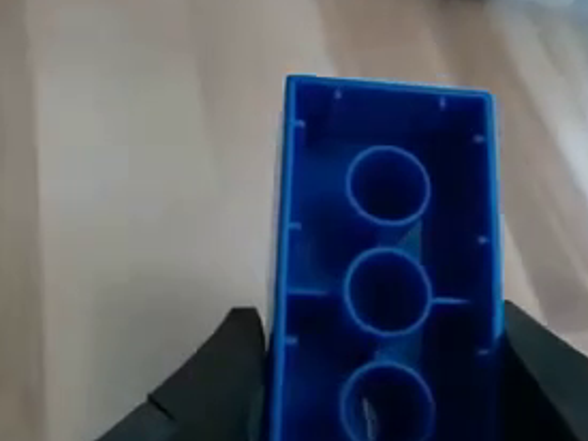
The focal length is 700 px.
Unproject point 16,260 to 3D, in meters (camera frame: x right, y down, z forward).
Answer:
(-0.062, 0.009, 0.151)

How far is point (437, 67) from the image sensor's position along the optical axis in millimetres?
235

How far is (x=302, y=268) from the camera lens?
101mm

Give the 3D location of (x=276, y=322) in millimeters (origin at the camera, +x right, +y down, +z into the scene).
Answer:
(-2, 14, 94)

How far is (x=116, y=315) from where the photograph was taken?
153 mm

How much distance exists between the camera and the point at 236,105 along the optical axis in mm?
196

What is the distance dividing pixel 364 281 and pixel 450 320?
0.01 meters

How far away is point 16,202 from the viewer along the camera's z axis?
0.520 feet

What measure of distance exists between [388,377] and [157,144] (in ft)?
0.35

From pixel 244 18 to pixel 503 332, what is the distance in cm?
15.3

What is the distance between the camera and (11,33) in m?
0.18

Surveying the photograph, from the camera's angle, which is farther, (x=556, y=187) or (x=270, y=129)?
(x=556, y=187)

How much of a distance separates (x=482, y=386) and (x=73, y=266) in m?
0.10

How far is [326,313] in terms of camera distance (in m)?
0.10

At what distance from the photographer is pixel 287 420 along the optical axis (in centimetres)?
9.3

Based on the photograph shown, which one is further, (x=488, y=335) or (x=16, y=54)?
(x=16, y=54)

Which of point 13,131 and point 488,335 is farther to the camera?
point 13,131
